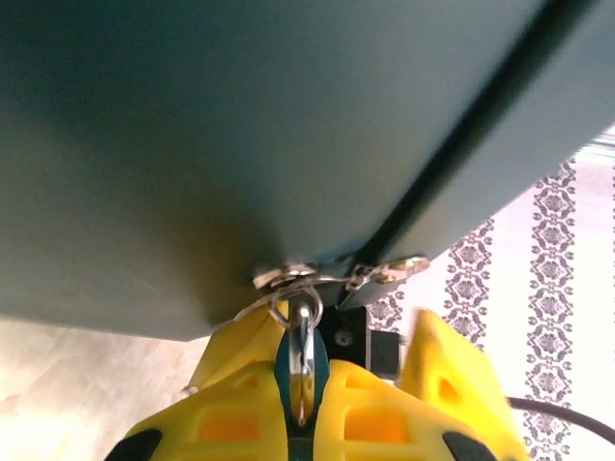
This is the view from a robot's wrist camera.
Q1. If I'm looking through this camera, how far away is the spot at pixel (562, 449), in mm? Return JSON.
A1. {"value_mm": 600}

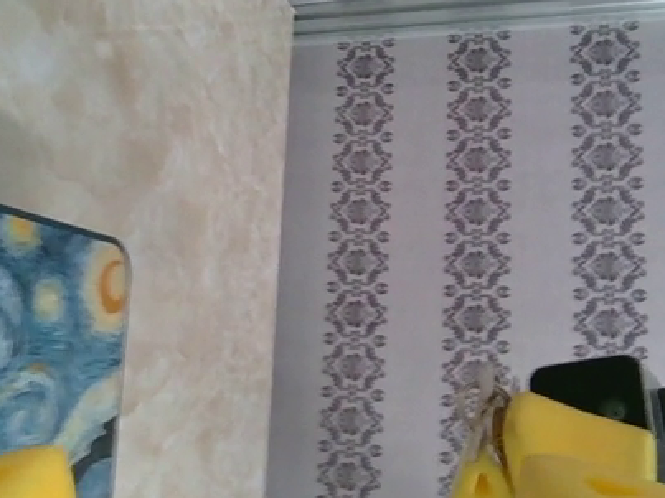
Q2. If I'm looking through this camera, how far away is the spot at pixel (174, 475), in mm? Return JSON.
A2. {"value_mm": 450}

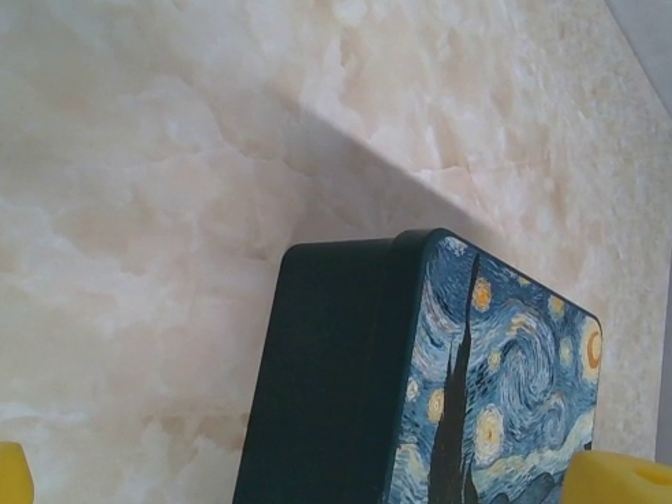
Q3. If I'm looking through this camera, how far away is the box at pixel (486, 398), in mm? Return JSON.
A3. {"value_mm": 209}

